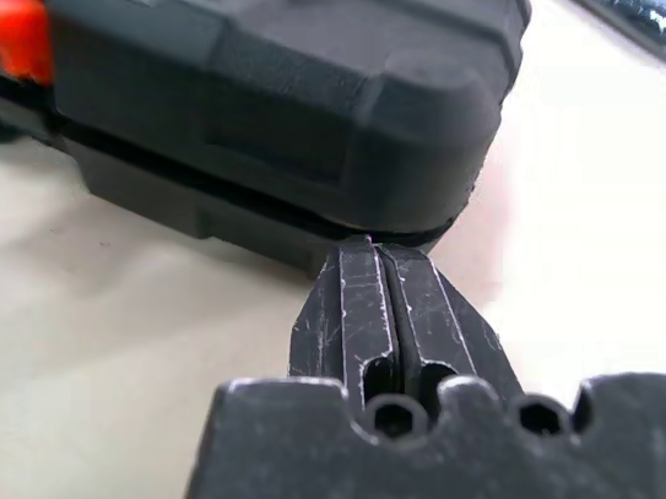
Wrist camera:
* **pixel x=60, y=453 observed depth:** 4.2 inches.
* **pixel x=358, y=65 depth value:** 4.0 inches.
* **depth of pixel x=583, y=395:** 2.0 inches.
